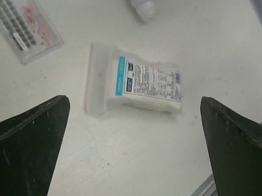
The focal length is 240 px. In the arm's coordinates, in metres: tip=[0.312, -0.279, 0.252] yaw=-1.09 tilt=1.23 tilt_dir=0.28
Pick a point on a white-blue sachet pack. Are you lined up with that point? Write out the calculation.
White-blue sachet pack: pixel (137, 85)
Spot straight below the gripper: (57, 126)
Error right in the image: about 0.103 m
Error up in the image: about 0.063 m
Image right, in the arm's axes = (cos(yaw), sin(yaw)) = (cos(-1.09), sin(-1.09)) = (0.462, -0.887)
Image up, in the arm's axes = (-sin(yaw), cos(yaw)) = (0.887, 0.462)
Move = error right * image right + error up * image up = 0.103 * (0.462, -0.887) + 0.063 * (0.887, 0.462) = (0.103, -0.062) m
New position = tip + move = (0.312, -0.279) + (0.103, -0.062) = (0.415, -0.341) m
Distance to move = sqrt(0.103^2 + (-0.062)^2) = 0.120 m
Lined up (within 0.02 m)? 0.120 >= 0.02, so no
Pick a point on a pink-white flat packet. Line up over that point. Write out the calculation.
Pink-white flat packet: pixel (20, 18)
Spot straight below the gripper: (57, 126)
Error right in the image: about -0.070 m
Error up in the image: about 0.149 m
Image right, in the arm's axes = (cos(yaw), sin(yaw)) = (cos(-1.09), sin(-1.09)) = (0.462, -0.887)
Image up, in the arm's axes = (-sin(yaw), cos(yaw)) = (0.887, 0.462)
Move = error right * image right + error up * image up = -0.070 * (0.462, -0.887) + 0.149 * (0.887, 0.462) = (0.100, 0.131) m
New position = tip + move = (0.312, -0.279) + (0.100, 0.131) = (0.412, -0.148) m
Distance to move = sqrt(0.100^2 + 0.131^2) = 0.165 m
Already lined up (within 0.02 m)? 0.165 >= 0.02, so no
